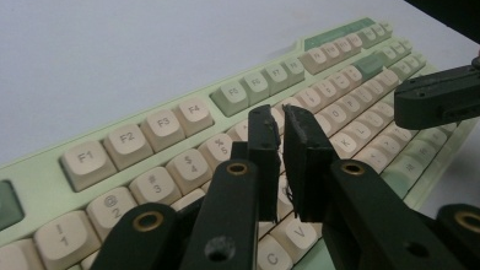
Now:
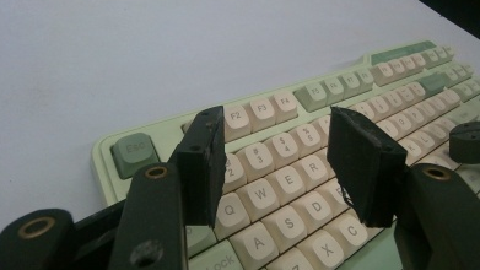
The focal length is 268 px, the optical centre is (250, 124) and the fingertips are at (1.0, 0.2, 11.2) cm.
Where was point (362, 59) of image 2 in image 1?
[295, 45]
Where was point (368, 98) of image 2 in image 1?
[298, 91]
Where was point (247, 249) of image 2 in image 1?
out of view
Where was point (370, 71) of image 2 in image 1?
[299, 60]
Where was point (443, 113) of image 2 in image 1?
[382, 96]
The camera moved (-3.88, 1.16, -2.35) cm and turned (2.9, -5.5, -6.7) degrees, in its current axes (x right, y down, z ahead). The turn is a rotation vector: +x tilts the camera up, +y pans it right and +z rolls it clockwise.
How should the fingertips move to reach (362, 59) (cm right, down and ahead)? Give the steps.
Match in image 1: (295, 45)
Lens distortion: small
With the camera's turn undone = (295, 45) rotated by (-2.9, 5.5, 6.7) degrees = (329, 65)
Disparity in x = 329 - 362 = -33 px
Pixels from centre = 329 - 250 = 79 px
Depth = (focal length * move right - pixels from centre * move ahead) / disparity = (268 * (-3.88) - 79 * (-2.35)) / (-33) = (-1039.84 - (-185.65)) / (-33) = -854.19 / (-33) = 25.9 cm
Right of the camera = (x - centre x) * depth / focal length = (362 - 250) * 25.9 / 268 = 10.8 cm
Down from the camera = (y - centre y) * depth / focal length = (59 - 124) * 25.9 / 268 = -6.3 cm
Offset = (right, down, depth) - fingertips = (10.8, -6.3, 25.9) - (1.0, 0.2, 11.2) = (9.8, -6.5, 14.7) cm
Would the fingertips close on that exact spot? no
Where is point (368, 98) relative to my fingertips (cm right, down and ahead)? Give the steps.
Match in image 1: (298, 91)
Lens distortion: small
With the camera's turn undone = (298, 91) rotated by (-2.9, 5.5, 6.7) degrees = (328, 112)
Disparity in x = 328 - 368 = -40 px
Pixels from centre = 328 - 250 = 78 px
Depth = (focal length * move right - pixels from centre * move ahead) / disparity = (268 * (-3.88) - 78 * (-2.35)) / (-40) = (-1039.84 - (-183.3)) / (-40) = -856.54 / (-40) = 21.4 cm
Right of the camera = (x - centre x) * depth / focal length = (368 - 250) * 21.4 / 268 = 9.4 cm
Down from the camera = (y - centre y) * depth / focal length = (98 - 124) * 21.4 / 268 = -2.1 cm
Offset = (right, down, depth) - fingertips = (9.4, -2.1, 21.4) - (1.0, 0.2, 11.2) = (8.4, -2.3, 10.2) cm
Would the fingertips close on that exact spot? no
